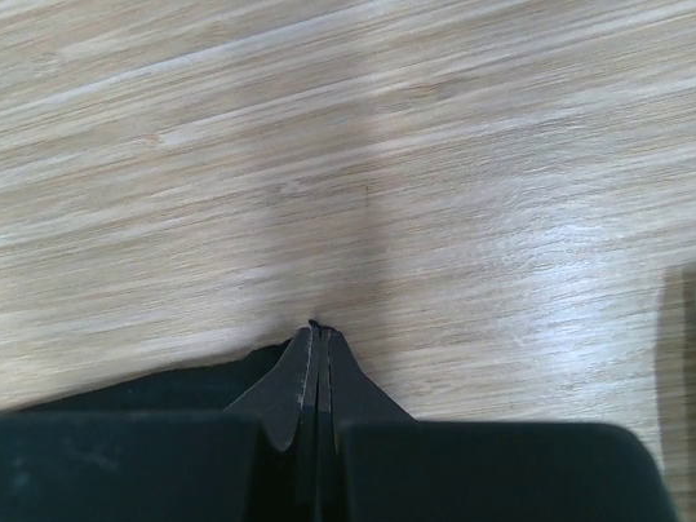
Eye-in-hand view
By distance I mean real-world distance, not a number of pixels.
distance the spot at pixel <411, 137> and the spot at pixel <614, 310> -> 0.073 m
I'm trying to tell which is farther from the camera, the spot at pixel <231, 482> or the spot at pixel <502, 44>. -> the spot at pixel <502, 44>
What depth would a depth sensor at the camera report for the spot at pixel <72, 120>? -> 0.145 m
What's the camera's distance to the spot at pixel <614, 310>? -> 0.141 m
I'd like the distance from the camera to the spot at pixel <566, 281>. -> 0.140 m
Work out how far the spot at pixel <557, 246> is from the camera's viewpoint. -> 0.139 m
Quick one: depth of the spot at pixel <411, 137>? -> 0.137 m
